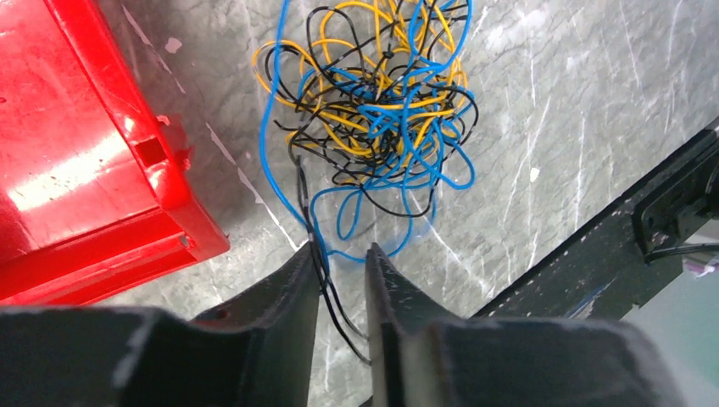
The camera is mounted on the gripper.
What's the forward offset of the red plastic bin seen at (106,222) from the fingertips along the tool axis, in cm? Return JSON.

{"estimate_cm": 2.3}

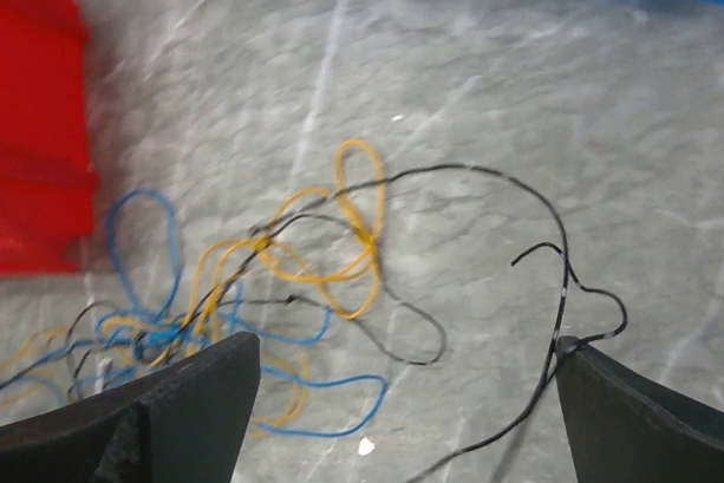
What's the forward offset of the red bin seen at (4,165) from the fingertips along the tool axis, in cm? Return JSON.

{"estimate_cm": 12.5}

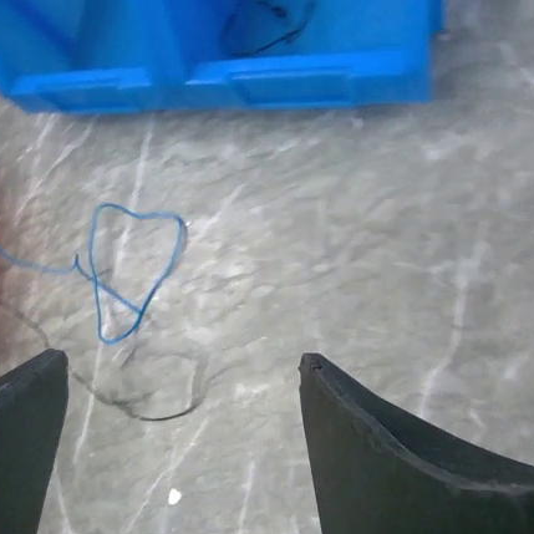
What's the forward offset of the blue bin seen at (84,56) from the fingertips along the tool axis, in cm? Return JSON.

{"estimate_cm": 36.2}

